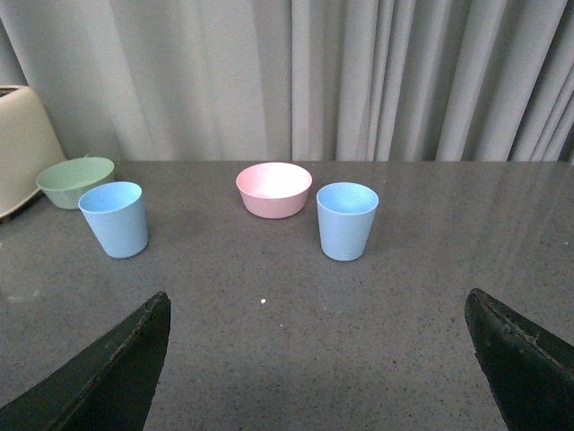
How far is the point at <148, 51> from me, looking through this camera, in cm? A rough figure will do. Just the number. 63
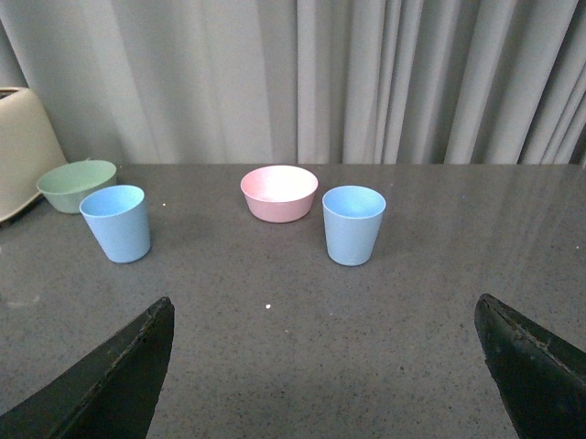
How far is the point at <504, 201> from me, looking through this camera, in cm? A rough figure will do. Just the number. 60
